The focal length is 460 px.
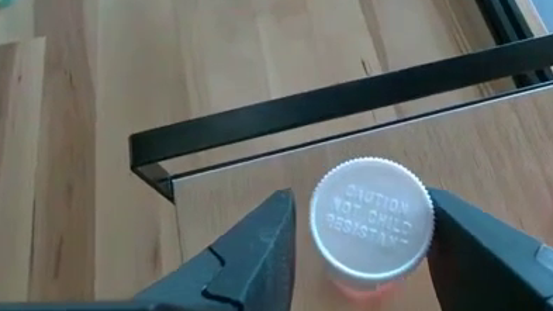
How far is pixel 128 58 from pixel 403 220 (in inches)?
13.12

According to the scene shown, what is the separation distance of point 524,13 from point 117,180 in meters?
0.338

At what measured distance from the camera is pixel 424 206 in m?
0.093

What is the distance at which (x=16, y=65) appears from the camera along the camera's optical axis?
0.389 m

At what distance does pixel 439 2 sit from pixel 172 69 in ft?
0.744

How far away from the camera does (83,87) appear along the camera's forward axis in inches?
14.66

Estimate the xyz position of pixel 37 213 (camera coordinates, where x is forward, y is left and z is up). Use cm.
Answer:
(33.6, 16.5, -3.9)

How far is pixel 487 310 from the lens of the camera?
0.238 feet

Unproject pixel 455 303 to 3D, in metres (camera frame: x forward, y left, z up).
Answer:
(0.086, -0.034, -0.028)

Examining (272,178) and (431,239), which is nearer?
(431,239)

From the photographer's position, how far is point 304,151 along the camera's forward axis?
0.169 m

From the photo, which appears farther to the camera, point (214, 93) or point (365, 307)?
point (214, 93)

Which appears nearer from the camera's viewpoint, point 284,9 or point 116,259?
point 116,259

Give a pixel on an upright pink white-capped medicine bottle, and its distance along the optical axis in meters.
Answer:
(370, 228), 0.093 meters

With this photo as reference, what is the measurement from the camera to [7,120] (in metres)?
0.369

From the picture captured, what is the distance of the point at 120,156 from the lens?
345mm

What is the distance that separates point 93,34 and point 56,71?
4.2 centimetres

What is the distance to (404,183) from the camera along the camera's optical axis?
9.6 centimetres
